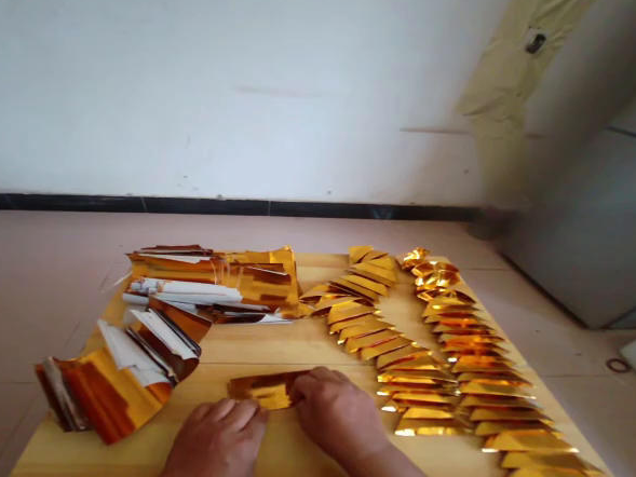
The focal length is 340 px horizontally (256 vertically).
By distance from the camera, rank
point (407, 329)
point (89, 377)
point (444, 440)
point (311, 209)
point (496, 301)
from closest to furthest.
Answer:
point (89, 377) < point (444, 440) < point (407, 329) < point (496, 301) < point (311, 209)

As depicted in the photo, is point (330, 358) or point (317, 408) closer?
point (317, 408)

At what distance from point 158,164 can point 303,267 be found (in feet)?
3.925

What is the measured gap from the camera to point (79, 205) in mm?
1534

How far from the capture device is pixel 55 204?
1.525 meters

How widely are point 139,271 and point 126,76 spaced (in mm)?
1267

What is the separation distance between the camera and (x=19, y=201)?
151.0 centimetres

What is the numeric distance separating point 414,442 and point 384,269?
341 millimetres

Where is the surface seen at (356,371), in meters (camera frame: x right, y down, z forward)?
(0.049, 0.226, 0.428)

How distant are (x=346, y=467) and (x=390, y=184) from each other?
160.8cm

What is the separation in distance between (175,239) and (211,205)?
28.7 cm

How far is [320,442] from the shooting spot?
0.300 metres

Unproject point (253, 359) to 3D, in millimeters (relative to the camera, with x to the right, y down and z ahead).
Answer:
(-84, 212, 426)

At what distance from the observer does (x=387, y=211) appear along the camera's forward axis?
2.110 meters

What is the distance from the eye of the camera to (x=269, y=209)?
68.67 inches

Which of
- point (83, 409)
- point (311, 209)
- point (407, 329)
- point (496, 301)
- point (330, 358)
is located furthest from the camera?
point (311, 209)

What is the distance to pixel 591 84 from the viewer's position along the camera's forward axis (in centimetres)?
129.7

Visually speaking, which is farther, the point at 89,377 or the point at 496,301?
the point at 496,301

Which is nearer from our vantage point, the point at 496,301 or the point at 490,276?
the point at 496,301

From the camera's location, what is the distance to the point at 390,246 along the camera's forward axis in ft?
5.473

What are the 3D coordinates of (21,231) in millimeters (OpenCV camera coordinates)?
(-1376, -48, 1443)

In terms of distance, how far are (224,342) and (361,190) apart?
141.5 centimetres

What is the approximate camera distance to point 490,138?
5.252 feet
